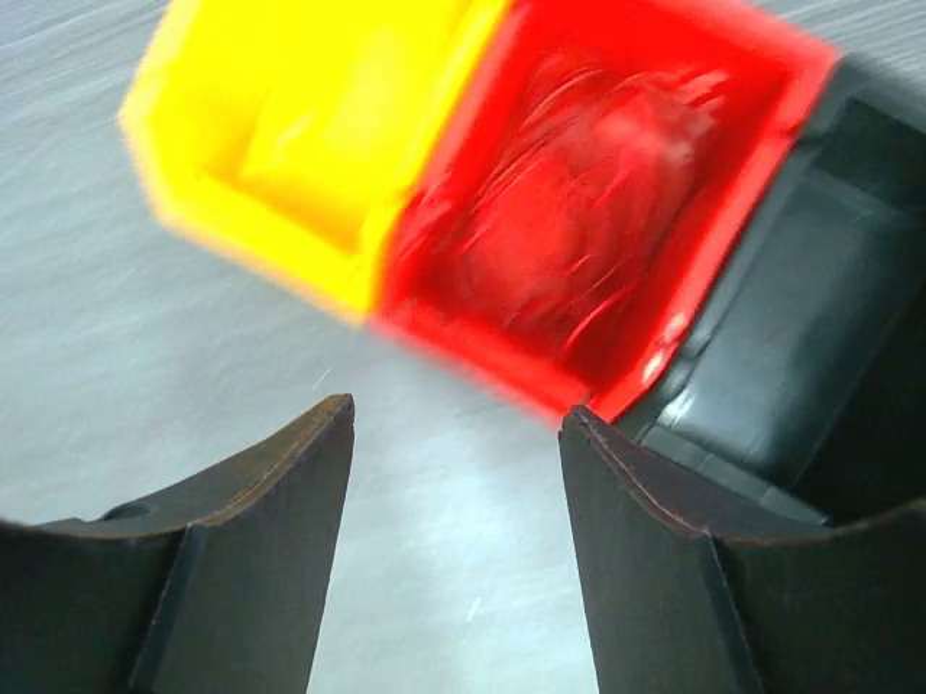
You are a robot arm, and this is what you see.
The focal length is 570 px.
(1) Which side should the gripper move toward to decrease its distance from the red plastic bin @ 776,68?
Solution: Right
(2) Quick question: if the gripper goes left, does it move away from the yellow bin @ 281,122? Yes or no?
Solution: No
